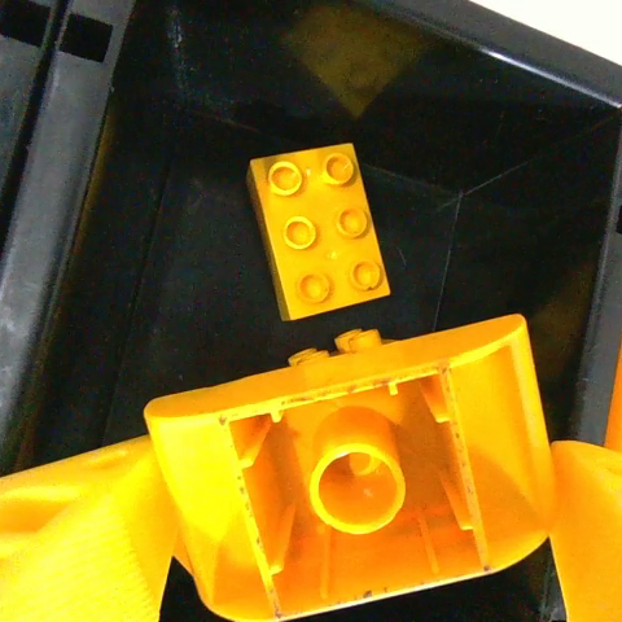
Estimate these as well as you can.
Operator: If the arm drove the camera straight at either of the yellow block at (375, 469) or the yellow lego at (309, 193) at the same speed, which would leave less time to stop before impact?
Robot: The yellow block
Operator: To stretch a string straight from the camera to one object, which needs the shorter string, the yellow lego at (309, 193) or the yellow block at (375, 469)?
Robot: The yellow block
